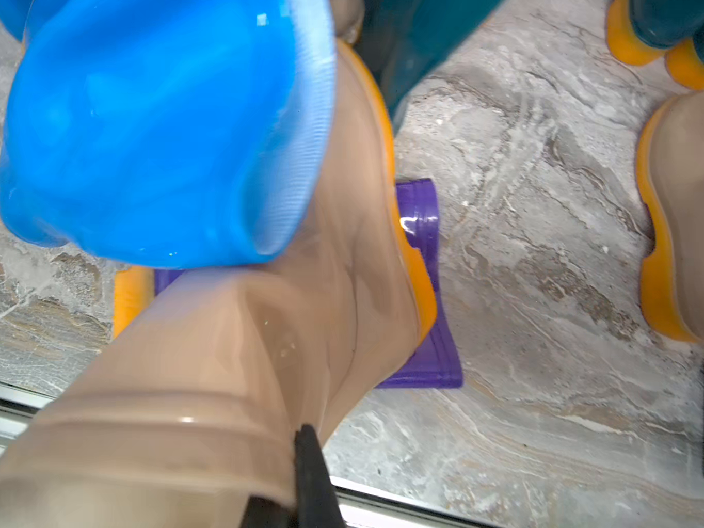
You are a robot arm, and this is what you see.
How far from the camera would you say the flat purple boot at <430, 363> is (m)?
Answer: Close to 0.305 metres.
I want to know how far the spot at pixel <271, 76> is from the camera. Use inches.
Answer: I'd say 5.6 inches.
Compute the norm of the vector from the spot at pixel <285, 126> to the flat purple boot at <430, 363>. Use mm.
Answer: Around 227 millimetres, point to point.
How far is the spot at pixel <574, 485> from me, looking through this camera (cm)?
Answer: About 33.6 centimetres.
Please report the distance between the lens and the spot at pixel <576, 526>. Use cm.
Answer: 32.9 centimetres or so.
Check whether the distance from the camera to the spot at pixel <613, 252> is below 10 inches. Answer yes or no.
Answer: No
